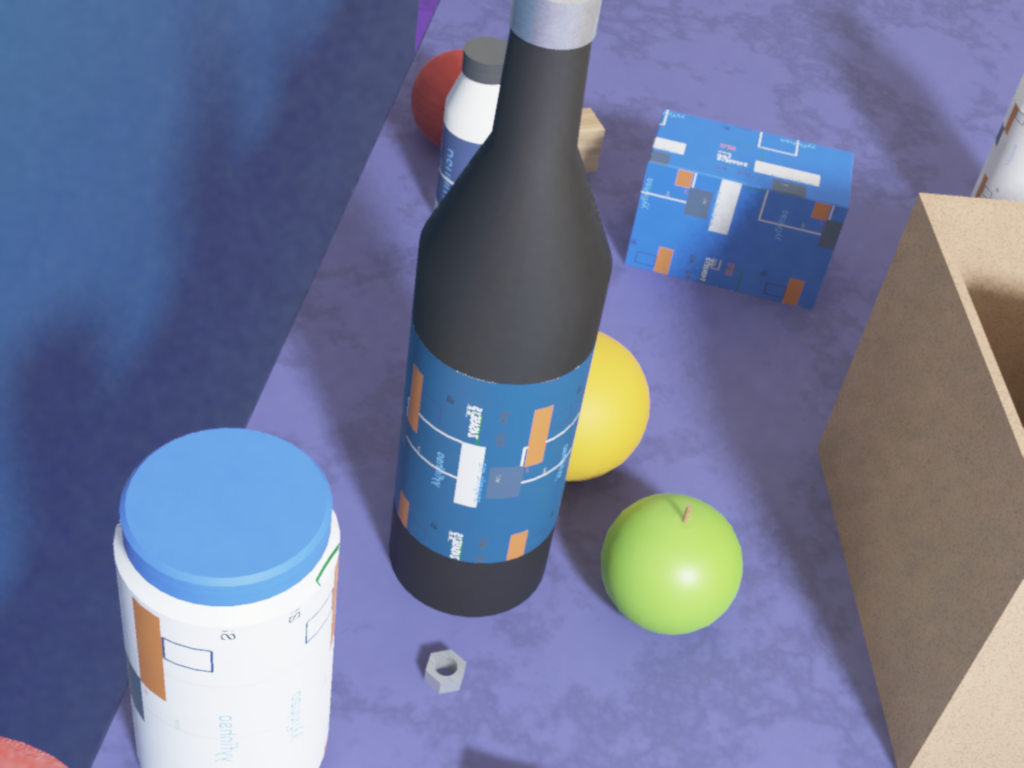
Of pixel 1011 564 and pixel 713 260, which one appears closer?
pixel 1011 564

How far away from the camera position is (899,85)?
1.04 metres

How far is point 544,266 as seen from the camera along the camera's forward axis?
513 millimetres

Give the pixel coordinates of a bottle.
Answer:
(503, 334)

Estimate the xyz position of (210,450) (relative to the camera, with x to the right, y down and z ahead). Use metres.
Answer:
(-0.107, 0.024, 0.496)

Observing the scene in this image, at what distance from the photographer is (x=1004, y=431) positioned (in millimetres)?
536

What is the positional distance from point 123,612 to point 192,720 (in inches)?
1.88

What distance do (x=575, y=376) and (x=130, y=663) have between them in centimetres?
20.1

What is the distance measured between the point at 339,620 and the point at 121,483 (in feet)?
1.50

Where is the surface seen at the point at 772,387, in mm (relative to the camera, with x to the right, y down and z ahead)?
(146, 2, 785)

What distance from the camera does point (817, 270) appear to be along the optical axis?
819 mm

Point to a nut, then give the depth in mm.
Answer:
(445, 662), 622 mm

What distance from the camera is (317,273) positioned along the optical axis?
2.649 feet

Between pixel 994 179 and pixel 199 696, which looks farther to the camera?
pixel 994 179

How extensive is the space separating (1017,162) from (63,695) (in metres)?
0.74

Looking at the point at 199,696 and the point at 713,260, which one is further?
the point at 713,260

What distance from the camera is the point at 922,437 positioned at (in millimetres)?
614

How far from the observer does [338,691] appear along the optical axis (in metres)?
0.61

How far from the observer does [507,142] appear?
49.6cm
